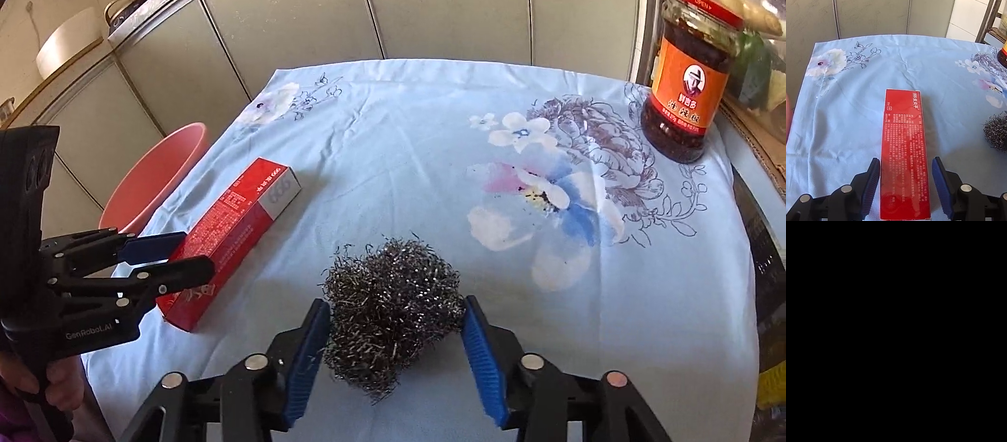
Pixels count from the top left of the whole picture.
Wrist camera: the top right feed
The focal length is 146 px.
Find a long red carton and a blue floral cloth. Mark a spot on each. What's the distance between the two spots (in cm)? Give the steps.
Long red carton: at (904, 153), depth ≈ 12.6 cm
Blue floral cloth: at (931, 70), depth ≈ 23.2 cm
Gap in the image plane ≈ 12.4 cm
Depth gap = 23.2 − 12.6 = 10.6 cm
Distance = √(gap in the image plane² + depth gap²) = √(12.4² + 10.6²) = 16.3 cm
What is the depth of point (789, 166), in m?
0.116
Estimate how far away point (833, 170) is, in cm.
13.1
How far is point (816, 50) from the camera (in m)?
0.232
